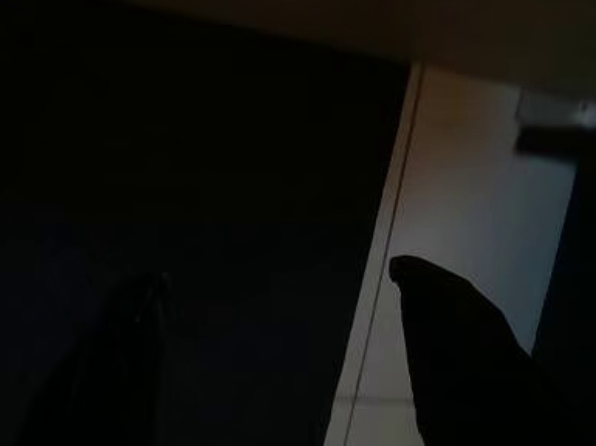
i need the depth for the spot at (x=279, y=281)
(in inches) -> 28.6 in
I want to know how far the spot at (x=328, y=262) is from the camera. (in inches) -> 29.2 in
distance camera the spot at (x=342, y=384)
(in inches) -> 30.9 in
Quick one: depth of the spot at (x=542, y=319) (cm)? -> 87.0 cm
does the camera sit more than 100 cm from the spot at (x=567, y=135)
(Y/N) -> N
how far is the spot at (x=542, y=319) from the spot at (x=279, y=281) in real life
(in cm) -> 37.8 cm
